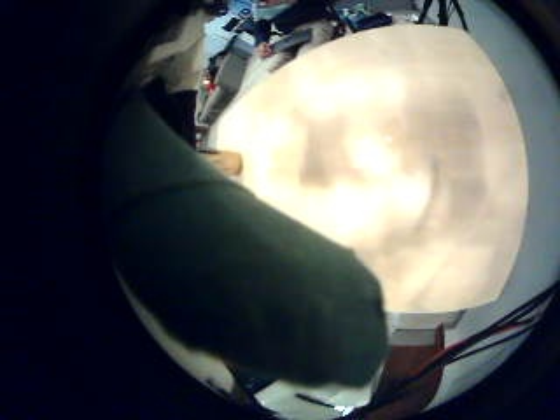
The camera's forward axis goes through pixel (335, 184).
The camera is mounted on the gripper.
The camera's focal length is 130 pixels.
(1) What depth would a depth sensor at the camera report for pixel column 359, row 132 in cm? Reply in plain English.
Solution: About 25.6 centimetres from the camera.
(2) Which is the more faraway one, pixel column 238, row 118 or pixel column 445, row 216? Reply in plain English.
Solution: It would be pixel column 238, row 118.
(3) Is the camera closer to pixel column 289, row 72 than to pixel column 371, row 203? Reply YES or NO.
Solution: NO
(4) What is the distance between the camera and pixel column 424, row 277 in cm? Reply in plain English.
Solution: Estimated at 20.3 centimetres.
